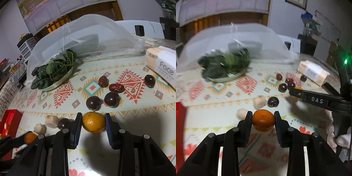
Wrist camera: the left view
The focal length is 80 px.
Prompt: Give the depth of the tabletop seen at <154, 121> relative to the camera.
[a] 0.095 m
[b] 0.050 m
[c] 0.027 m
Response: a

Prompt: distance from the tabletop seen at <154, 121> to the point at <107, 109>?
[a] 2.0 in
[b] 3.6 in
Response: b

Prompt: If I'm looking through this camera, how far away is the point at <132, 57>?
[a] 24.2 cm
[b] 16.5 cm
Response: a

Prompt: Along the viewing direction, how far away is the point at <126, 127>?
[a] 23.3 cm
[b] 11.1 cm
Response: b

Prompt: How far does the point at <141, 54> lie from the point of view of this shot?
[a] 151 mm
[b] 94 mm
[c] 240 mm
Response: c

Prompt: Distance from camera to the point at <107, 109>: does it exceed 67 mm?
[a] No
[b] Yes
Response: b

